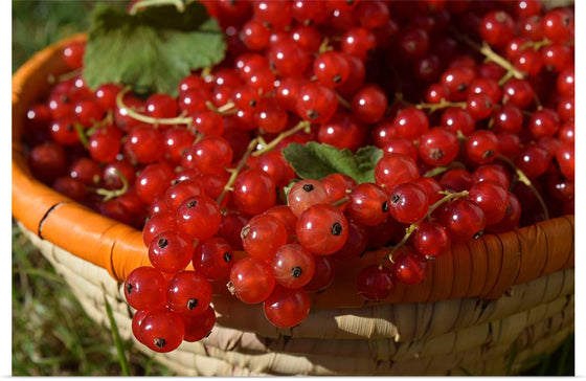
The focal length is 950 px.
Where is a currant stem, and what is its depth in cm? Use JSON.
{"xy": [427, 215], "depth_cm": 18.0}
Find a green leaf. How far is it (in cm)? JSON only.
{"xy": [332, 161], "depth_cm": 20.3}
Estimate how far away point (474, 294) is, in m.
0.193
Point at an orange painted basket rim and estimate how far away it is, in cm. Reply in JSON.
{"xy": [130, 251], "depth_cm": 19.2}
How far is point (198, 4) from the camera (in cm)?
24.2
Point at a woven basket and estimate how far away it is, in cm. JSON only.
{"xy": [339, 328], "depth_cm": 19.0}
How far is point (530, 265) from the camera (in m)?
0.195
